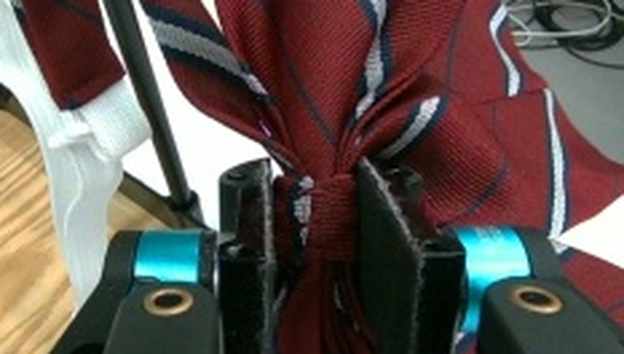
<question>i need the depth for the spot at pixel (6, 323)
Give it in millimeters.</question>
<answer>216mm</answer>
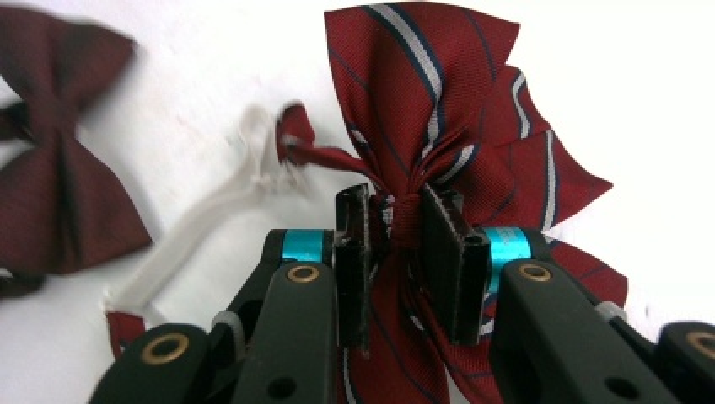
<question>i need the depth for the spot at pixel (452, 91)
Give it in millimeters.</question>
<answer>105mm</answer>
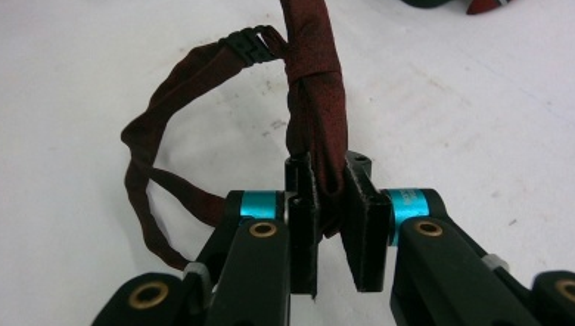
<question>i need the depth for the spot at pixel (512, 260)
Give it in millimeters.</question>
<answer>138mm</answer>
